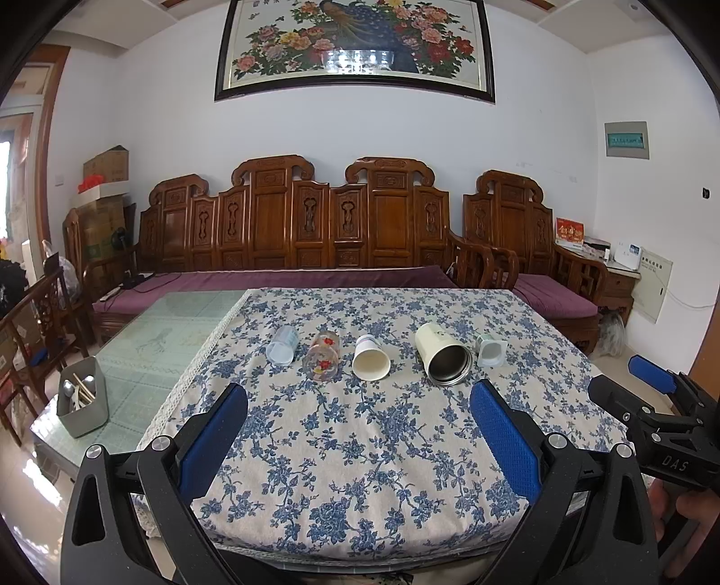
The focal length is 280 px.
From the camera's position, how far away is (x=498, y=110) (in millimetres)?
1312

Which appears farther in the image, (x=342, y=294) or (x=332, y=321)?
(x=342, y=294)

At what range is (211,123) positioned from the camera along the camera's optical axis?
4.331 ft

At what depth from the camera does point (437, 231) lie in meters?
1.536

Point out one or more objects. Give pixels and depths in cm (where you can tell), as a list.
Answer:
- paper cup (371, 363): 50.9 cm
- flowered glass (322, 360)
- steel-lined tumbler (443, 360): 51.9 cm

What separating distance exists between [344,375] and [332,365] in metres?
0.032

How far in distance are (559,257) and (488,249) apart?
90.5 centimetres

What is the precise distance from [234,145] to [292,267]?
35.19 inches

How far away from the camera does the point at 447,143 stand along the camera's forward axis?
142.3cm

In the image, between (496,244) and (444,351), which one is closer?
(444,351)

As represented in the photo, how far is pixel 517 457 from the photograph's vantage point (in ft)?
0.228

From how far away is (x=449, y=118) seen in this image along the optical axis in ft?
4.460

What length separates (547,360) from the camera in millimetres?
553

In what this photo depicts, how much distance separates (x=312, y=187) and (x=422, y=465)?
1.508 metres

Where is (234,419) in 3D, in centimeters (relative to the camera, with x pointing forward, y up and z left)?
(9.8, -4.6, 5.1)

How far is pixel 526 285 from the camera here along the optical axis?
128.1 cm

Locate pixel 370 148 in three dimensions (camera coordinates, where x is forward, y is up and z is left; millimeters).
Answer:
(1443, 928, -65)

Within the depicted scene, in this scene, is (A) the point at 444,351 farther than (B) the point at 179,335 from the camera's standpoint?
No
